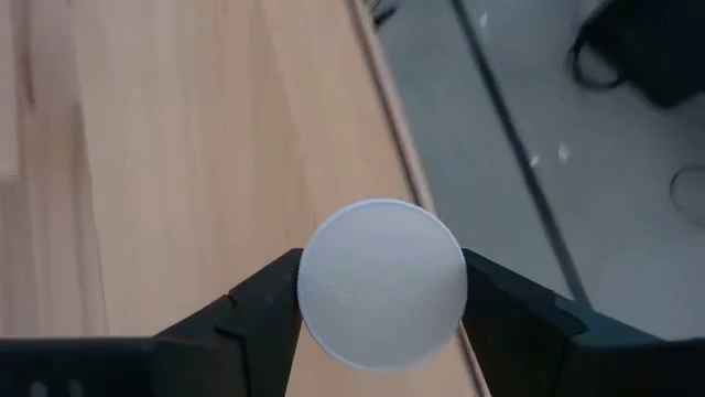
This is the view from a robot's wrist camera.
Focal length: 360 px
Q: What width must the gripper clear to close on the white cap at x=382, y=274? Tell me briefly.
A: About 0.044 m across.
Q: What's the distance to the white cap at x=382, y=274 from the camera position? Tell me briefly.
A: 0.091 m or so.
